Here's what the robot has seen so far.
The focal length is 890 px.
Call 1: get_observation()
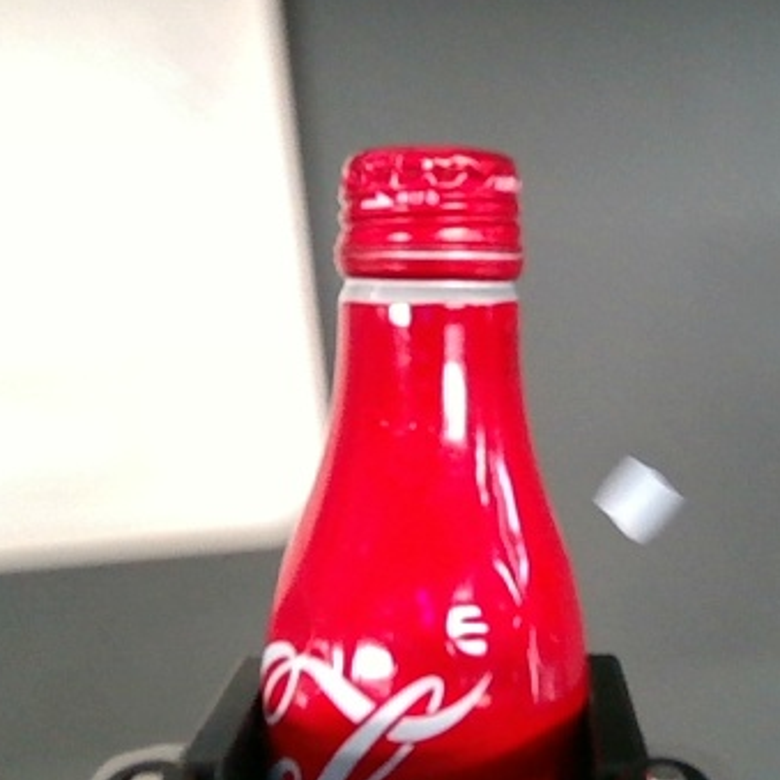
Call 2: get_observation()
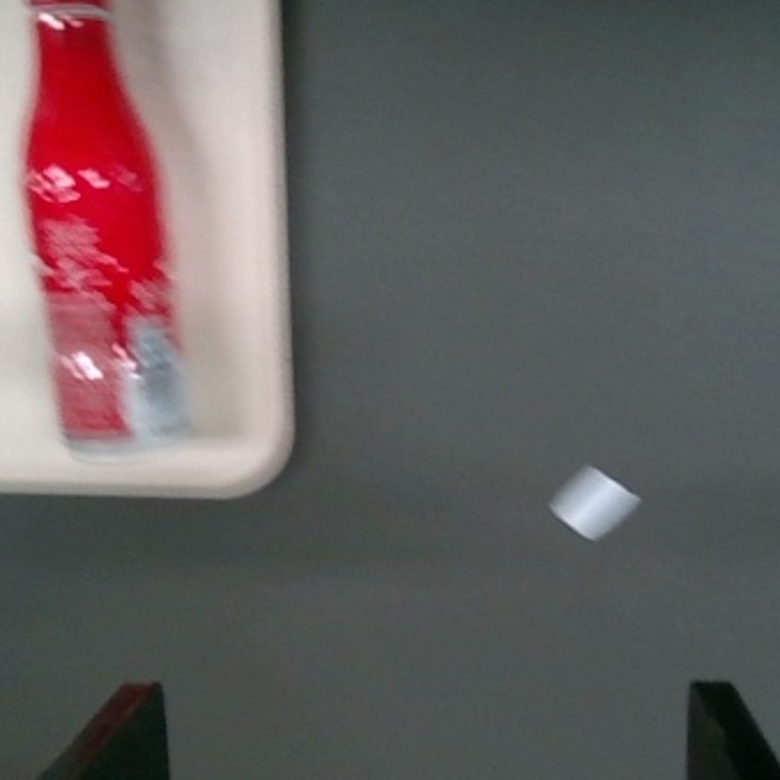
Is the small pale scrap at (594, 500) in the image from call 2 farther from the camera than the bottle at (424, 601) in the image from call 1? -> yes
